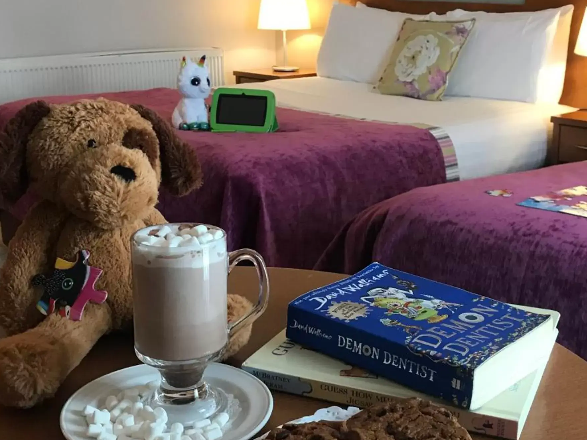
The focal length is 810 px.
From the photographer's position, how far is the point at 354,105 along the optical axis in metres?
3.29

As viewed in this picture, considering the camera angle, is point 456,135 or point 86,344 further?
point 456,135

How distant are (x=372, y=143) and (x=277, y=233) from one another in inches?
20.2

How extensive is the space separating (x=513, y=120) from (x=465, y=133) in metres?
0.32

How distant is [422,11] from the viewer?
399 centimetres

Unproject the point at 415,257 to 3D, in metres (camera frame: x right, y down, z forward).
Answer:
(0.28, 0.09, 1.81)

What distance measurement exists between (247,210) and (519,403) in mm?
1518

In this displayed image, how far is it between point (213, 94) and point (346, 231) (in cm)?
104

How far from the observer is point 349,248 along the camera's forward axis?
6.69 ft

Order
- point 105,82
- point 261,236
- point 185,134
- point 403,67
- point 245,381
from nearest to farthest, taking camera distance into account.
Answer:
point 245,381
point 261,236
point 185,134
point 403,67
point 105,82

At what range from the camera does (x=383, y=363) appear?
0.92 meters

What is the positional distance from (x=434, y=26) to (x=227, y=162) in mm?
1586

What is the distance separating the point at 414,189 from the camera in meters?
2.14

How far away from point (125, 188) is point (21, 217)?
1.87 metres

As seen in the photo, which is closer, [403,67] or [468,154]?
[468,154]

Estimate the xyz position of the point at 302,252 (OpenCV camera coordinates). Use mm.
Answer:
(28, 96, 2404)

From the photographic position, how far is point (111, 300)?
3.52 ft

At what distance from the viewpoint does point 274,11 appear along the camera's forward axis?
4.49 metres

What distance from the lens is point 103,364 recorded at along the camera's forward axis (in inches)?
41.2

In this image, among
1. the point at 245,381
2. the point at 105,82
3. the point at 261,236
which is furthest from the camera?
the point at 105,82

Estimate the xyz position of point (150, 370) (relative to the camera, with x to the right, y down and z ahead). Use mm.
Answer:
(-171, 182, 989)

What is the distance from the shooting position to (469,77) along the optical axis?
3489 millimetres

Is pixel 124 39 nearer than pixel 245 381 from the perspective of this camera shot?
No
